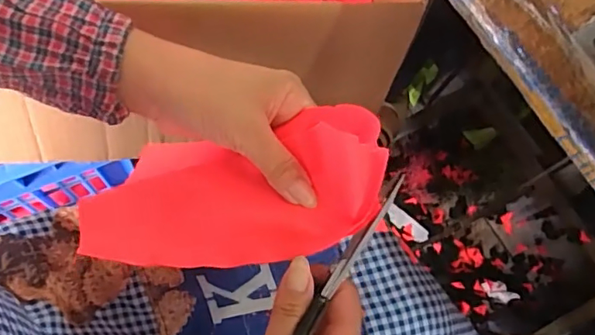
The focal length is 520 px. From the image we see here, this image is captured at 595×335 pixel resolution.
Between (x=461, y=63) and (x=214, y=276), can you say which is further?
(x=461, y=63)

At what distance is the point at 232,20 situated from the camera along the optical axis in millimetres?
422

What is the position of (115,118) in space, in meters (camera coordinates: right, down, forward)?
(-0.116, -0.031, 0.323)

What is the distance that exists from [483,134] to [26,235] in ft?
3.157

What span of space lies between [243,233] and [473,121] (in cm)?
95.3

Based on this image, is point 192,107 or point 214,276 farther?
point 214,276

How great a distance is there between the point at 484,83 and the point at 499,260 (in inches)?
14.24

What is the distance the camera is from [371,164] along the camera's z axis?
0.310 meters

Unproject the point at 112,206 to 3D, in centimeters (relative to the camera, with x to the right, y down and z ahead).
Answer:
(-12.3, 2.6, 33.7)

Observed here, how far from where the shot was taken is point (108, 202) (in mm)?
337

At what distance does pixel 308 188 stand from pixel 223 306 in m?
0.175

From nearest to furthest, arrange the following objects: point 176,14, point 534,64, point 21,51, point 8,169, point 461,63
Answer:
point 21,51 → point 534,64 → point 176,14 → point 8,169 → point 461,63

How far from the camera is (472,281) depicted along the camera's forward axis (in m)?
1.084

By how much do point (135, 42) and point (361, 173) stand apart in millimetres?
154

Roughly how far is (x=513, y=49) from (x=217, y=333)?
312 mm

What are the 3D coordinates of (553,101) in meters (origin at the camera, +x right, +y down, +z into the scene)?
(0.159, -0.040, 0.347)

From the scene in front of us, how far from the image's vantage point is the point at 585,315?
905mm

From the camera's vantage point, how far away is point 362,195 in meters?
0.313

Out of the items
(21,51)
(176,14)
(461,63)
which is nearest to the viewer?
(21,51)

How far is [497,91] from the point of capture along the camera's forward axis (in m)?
1.035

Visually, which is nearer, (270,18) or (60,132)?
(270,18)

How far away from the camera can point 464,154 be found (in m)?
1.130

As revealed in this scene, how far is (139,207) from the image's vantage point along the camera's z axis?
13.33 inches
